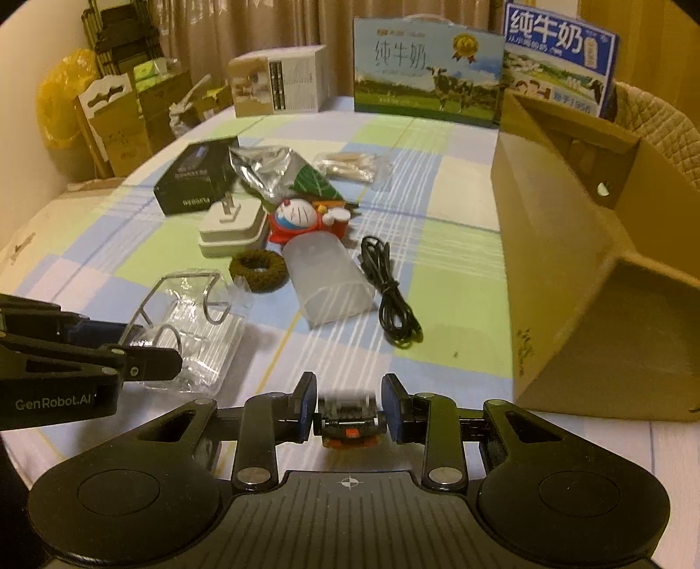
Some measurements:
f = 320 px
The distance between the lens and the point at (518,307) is 21.4 centimeters.
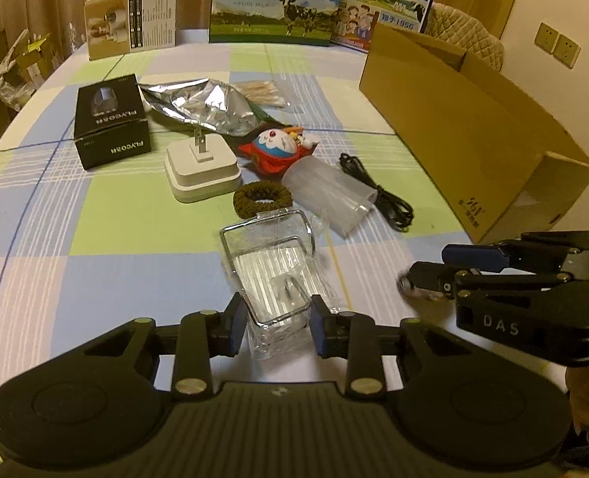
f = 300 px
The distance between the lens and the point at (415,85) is 31.5 centimeters.
